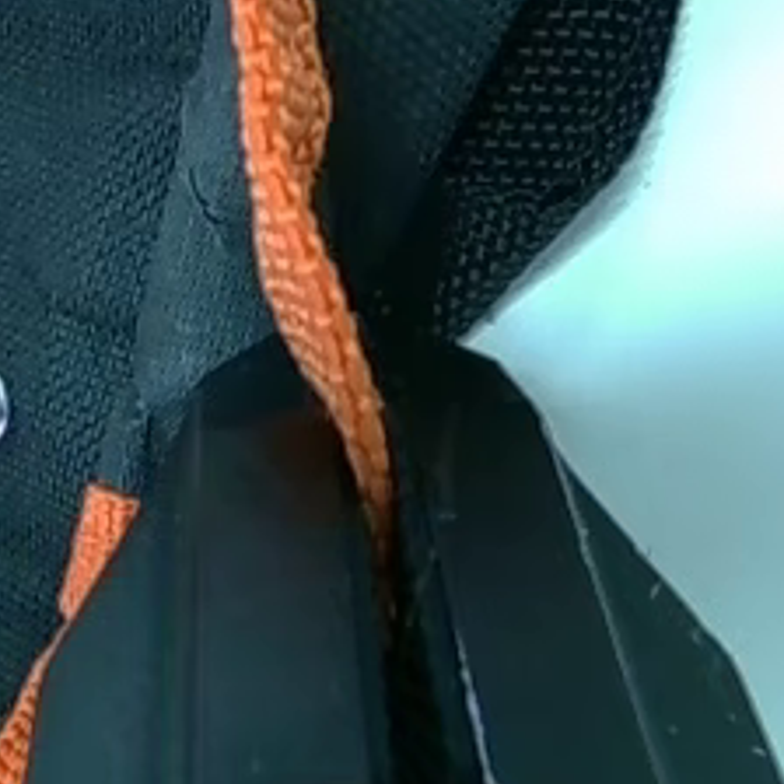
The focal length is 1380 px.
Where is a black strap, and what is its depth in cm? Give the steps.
Location: (586, 78)
Opposite edges: (499, 59), (642, 134)
Size in pixels = √((642 - 499)² + (134 - 59)²) = 161 px
Physical size ≈ 1.1 cm
Distance from the camera = focal length × physical size / size in pixels = 1380 × 1.1 / 161 = 9.4 cm
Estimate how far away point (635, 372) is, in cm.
9.5
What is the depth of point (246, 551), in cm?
6.8
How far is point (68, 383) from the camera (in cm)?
11.3
